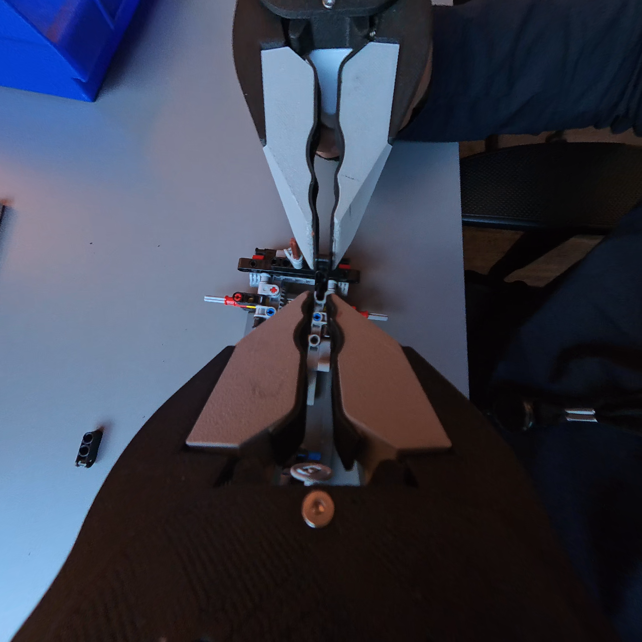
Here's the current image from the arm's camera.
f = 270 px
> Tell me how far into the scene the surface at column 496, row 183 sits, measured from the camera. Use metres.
0.265
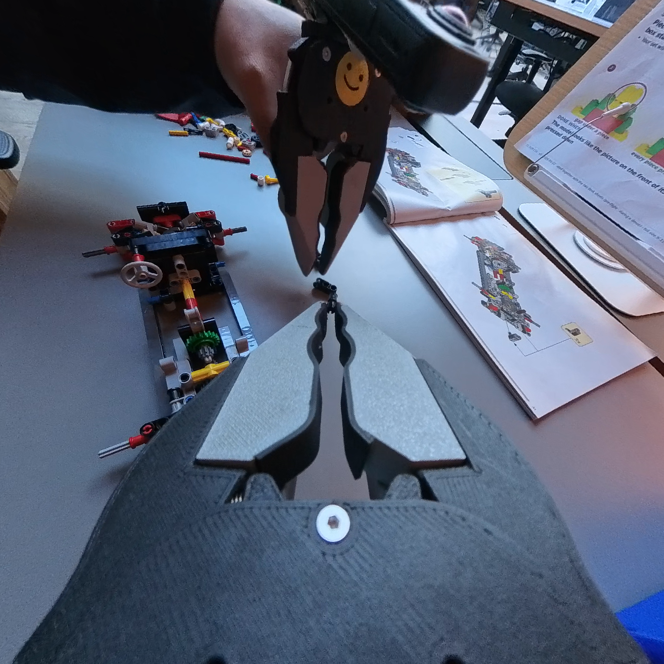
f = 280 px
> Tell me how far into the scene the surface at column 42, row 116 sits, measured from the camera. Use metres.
0.346
